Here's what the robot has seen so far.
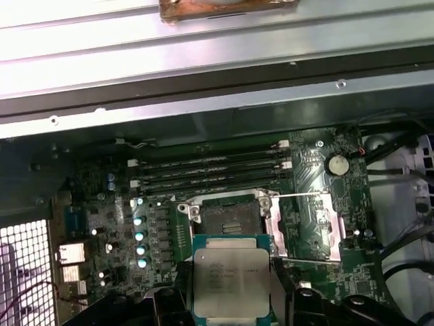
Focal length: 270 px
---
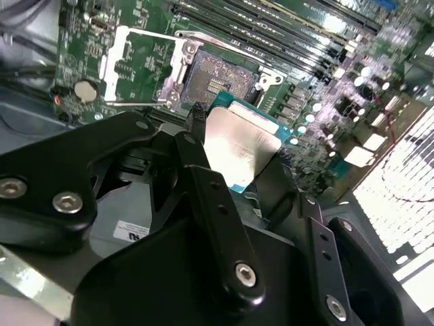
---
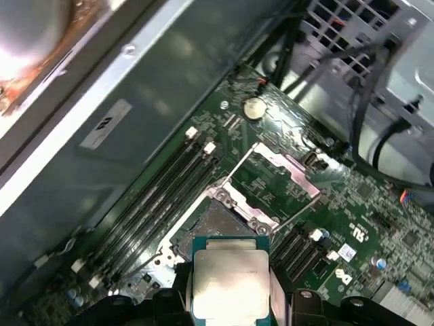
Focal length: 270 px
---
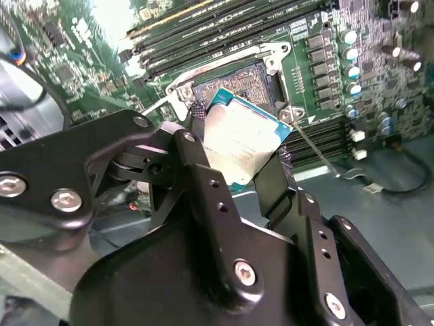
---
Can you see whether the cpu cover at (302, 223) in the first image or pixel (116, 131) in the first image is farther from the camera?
The cpu cover at (302, 223) in the first image is farther.
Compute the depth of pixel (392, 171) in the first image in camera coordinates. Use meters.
Estimated at 0.285 m.
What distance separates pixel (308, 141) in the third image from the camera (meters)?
Estimated at 0.244 m.
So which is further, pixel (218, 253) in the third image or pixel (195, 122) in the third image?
Looks like pixel (195, 122) in the third image.
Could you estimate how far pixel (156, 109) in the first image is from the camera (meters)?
Roughly 0.127 m from the viewpoint.
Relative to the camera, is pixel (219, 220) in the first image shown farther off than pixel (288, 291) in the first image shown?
yes
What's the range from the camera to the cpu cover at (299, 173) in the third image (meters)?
Its depth is about 0.241 m.
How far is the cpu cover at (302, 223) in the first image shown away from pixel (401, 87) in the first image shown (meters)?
The distance is about 0.173 m.
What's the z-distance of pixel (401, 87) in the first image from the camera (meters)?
Somewhere near 0.125 m.
